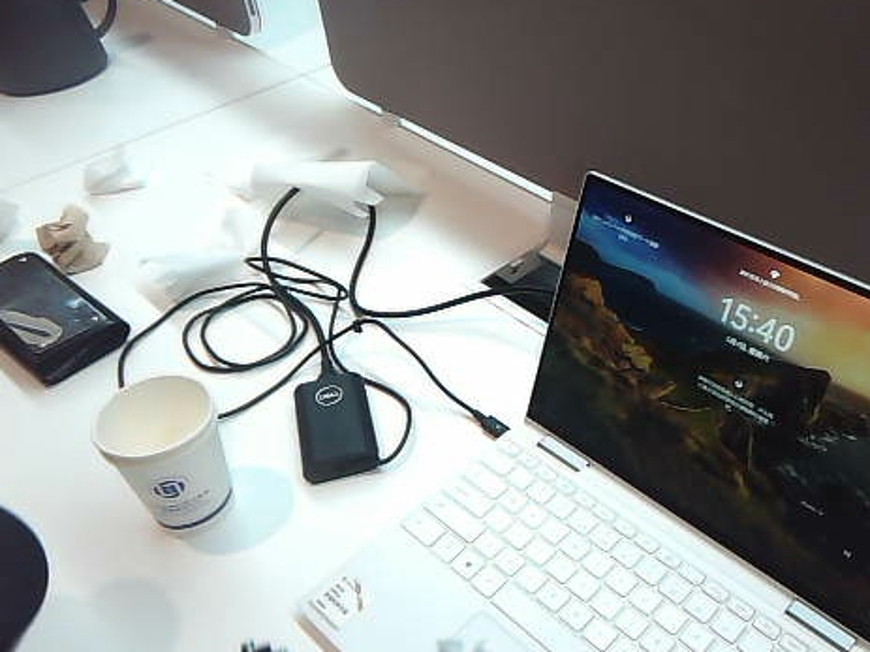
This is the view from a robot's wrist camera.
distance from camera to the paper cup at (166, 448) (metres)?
0.526 metres
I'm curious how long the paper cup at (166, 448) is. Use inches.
4.4 inches
